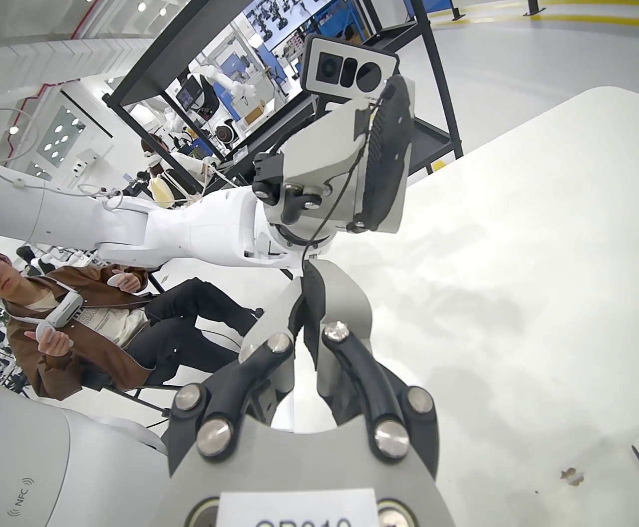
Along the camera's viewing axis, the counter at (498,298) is 247mm out.
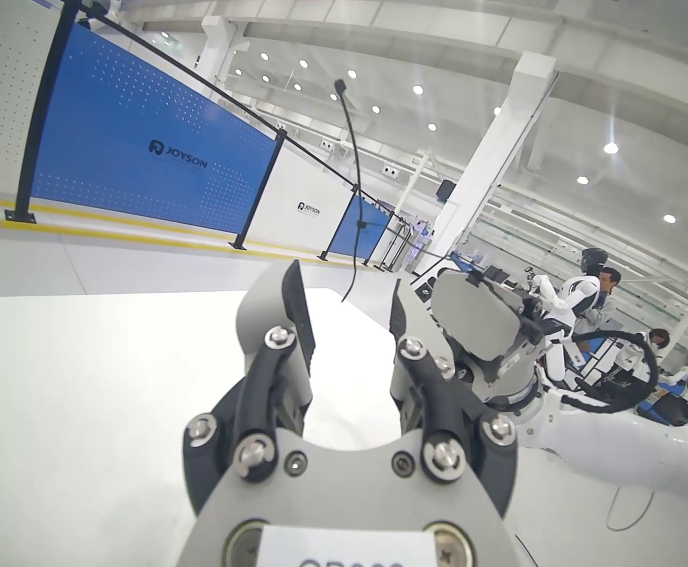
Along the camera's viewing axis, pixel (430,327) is 95mm out.
